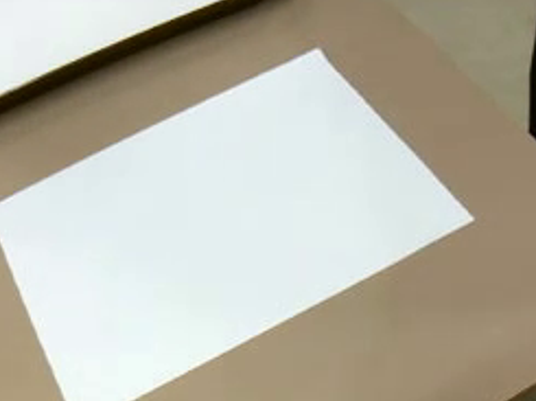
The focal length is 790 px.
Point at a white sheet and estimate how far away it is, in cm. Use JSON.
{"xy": [241, 211], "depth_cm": 54.7}
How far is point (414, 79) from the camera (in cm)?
59.7
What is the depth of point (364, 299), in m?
0.499
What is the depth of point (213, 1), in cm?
67.3
